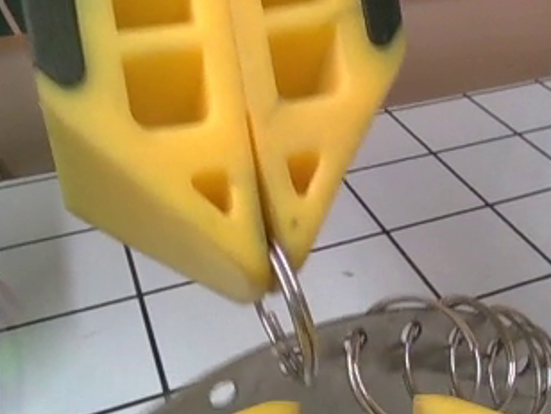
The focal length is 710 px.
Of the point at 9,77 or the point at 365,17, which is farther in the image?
the point at 9,77

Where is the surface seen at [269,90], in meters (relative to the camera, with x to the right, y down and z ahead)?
(-0.001, -0.016, 0.096)

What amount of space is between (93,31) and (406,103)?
76.4 centimetres

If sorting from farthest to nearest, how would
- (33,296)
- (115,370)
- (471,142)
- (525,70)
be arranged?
(525,70)
(471,142)
(33,296)
(115,370)

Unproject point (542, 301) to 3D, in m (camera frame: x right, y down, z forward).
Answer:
(0.193, 0.069, 0.498)

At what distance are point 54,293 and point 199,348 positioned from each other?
0.423 ft

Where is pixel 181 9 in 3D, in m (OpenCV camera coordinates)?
(-0.013, -0.027, 0.099)

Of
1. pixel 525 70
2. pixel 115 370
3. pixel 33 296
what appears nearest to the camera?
pixel 115 370

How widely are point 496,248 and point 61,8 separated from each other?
0.508m

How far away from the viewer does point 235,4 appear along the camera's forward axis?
0.096 meters

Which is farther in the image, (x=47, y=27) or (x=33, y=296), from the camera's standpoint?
(x=33, y=296)

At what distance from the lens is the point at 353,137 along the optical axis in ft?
0.326

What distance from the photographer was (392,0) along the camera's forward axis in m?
0.102

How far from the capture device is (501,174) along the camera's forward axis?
64.2 centimetres

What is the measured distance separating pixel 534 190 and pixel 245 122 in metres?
0.571

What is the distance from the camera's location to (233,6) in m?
0.096

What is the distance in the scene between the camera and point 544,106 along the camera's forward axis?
0.755 meters

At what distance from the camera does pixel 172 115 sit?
10.1 cm

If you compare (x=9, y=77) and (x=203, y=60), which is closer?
(x=203, y=60)

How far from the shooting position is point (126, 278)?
21.54 inches

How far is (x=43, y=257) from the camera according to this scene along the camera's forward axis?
0.575 m

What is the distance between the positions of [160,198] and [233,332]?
16.06 inches
